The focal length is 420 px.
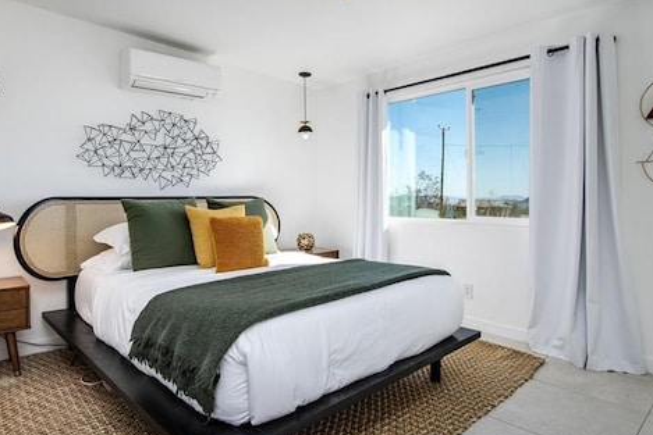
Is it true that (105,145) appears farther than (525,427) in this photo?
Yes

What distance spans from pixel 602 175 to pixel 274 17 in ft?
8.53

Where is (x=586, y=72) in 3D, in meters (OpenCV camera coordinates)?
(1.80, -1.01, 2.95)

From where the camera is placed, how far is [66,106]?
10.0 ft

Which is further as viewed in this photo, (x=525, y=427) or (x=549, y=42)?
(x=549, y=42)

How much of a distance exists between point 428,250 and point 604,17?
228 cm

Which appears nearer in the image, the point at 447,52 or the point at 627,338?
the point at 627,338

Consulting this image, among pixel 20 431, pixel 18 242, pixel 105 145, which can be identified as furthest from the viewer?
pixel 105 145

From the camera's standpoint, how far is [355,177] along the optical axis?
4.53 m

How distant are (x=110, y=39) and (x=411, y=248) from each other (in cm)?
327

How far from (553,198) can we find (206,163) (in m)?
2.96

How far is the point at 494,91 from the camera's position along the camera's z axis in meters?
3.66

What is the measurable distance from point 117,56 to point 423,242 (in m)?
3.20

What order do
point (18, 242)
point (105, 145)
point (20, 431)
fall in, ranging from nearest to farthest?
point (20, 431)
point (18, 242)
point (105, 145)

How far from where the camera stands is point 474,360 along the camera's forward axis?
3.08m

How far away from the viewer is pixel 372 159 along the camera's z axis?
14.3 feet

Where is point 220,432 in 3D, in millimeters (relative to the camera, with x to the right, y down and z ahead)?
(-393, 792, 1571)

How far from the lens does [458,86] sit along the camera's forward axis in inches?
151

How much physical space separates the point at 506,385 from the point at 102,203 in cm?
309

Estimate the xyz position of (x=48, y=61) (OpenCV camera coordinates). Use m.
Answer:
(-2.07, -1.16, 2.95)

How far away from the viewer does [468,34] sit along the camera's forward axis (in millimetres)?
3463

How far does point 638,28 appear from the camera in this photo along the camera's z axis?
288 cm

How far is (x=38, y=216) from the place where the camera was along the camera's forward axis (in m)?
2.86
